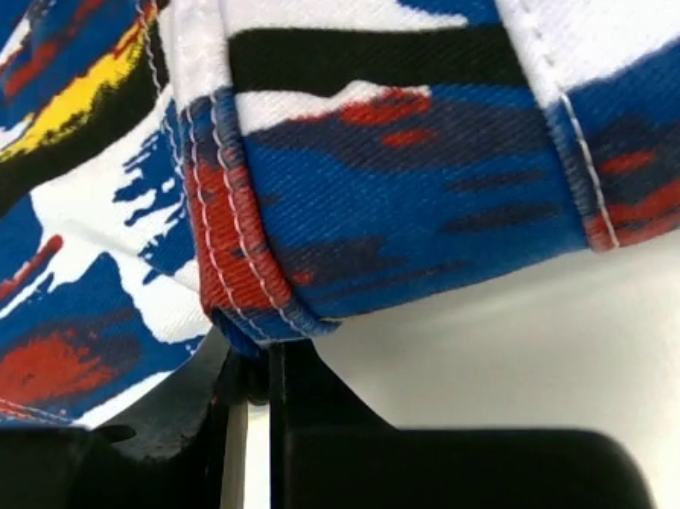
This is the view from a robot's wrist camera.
Is there a stitched hem in this image? Answer in JSON.
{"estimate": true}
Let me know the depth of the spot at column 216, row 76. [cm] Answer in JSON.
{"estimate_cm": 9.1}
